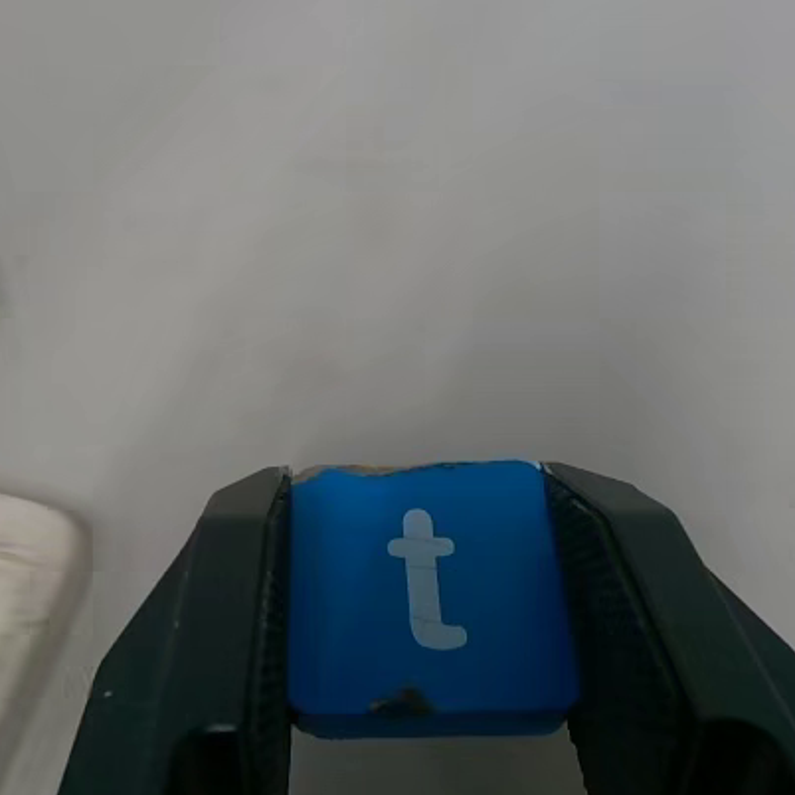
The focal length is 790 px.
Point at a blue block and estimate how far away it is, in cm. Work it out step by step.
Location: (428, 600)
Edge pixels: (423, 467), (435, 734)
Size in the image = sqrt((435 - 423)^2 + (734 - 467)^2) = 267 px
Actual size: about 3.0 cm
Depth = focal length * actual size / size in the image = 790 * 3.0 / 267 = 8.9 cm
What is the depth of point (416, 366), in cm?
13.3
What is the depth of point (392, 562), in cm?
8.9
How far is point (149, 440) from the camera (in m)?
0.127
